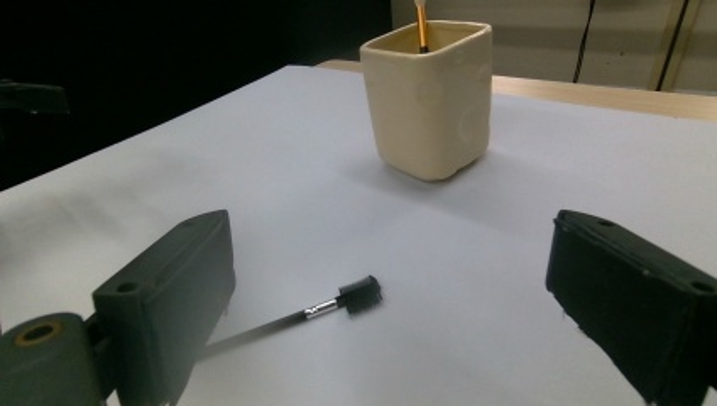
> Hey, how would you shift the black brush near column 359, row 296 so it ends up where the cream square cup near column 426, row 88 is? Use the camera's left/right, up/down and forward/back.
Right 0.048 meters; up 0.139 meters; forward 0.027 meters
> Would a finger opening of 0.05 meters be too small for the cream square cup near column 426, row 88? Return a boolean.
True
